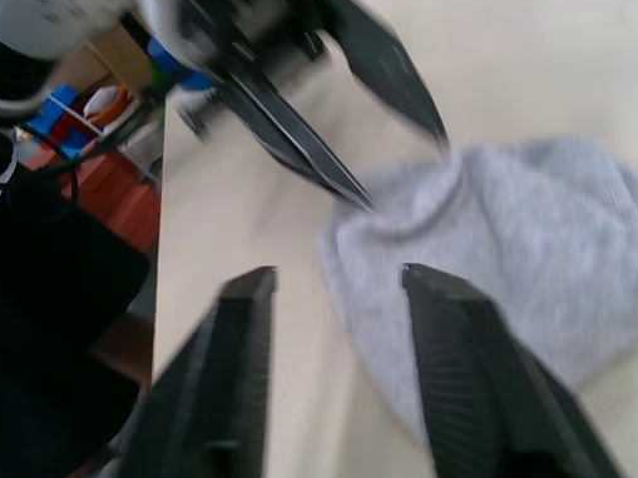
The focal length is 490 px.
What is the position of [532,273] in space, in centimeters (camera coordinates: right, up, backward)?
(7.1, -1.1, -16.4)

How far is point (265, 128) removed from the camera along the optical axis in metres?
0.17

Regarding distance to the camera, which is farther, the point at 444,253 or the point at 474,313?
the point at 444,253

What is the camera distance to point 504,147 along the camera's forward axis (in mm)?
210

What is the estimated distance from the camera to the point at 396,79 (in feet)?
0.58

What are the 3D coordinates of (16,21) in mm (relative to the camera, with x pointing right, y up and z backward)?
(-142, 102, -223)

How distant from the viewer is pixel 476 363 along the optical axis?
0.07m

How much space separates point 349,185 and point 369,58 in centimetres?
5.5

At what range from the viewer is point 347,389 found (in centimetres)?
18.9

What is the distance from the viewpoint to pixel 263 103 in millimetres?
166

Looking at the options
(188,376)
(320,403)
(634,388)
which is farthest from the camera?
(320,403)

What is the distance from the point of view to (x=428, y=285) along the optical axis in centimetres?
8.9

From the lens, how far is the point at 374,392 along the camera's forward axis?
182mm

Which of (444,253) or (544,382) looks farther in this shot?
(444,253)

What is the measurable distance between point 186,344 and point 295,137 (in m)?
0.10

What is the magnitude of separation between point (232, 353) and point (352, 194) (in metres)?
0.10

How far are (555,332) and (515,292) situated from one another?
20mm

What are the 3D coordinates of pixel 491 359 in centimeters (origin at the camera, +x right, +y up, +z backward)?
(2.4, -1.7, -6.8)

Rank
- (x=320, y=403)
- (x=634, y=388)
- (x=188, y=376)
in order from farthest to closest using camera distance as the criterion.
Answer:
(x=320, y=403)
(x=634, y=388)
(x=188, y=376)

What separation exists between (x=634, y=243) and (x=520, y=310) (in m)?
0.04

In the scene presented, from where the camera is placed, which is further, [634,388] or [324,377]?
[324,377]

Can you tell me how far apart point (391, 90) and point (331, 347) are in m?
0.10

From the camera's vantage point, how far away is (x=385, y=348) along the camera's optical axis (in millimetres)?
190
